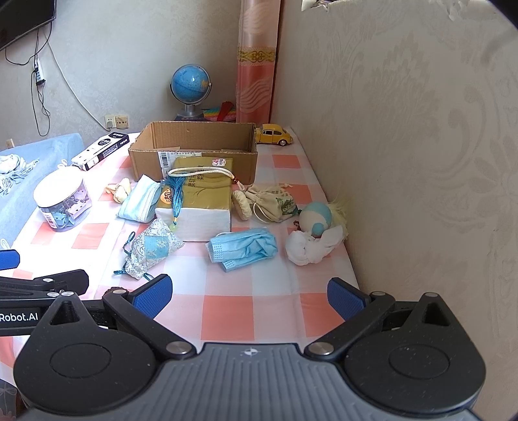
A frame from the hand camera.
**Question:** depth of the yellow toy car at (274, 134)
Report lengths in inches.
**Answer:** Approximately 21.5 inches.

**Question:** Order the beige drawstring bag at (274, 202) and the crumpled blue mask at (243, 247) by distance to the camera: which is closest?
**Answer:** The crumpled blue mask.

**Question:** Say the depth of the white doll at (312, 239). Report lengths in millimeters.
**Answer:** Approximately 305 millimeters.

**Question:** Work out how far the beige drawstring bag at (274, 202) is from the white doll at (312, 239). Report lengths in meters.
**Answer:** Approximately 0.081 meters.

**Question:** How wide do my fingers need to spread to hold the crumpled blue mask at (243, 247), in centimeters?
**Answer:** Approximately 4.3 centimeters.

